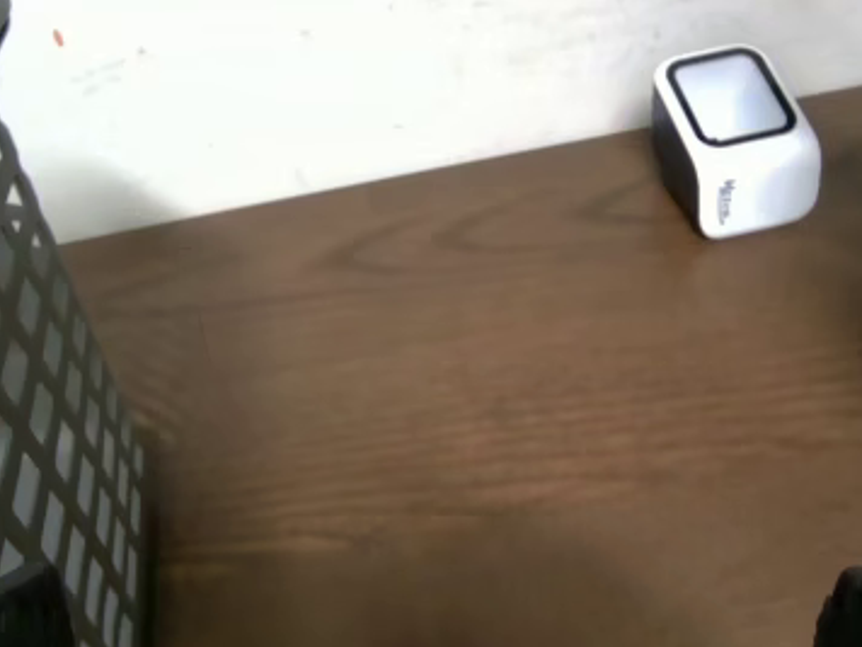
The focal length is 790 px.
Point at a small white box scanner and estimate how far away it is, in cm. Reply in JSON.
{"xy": [734, 141], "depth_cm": 53.3}
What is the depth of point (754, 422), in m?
0.444
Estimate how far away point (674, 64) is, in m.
0.569
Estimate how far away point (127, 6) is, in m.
0.562
